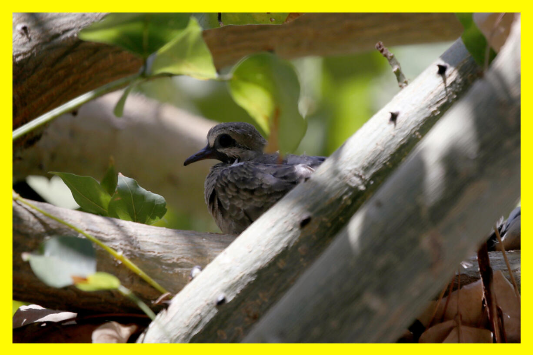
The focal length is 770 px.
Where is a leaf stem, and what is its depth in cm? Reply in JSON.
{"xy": [97, 242], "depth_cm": 41.3}
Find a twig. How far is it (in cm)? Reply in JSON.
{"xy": [72, 105], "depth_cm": 39.3}
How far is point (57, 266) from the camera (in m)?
0.38
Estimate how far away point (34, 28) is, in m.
0.56
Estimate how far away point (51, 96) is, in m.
0.60
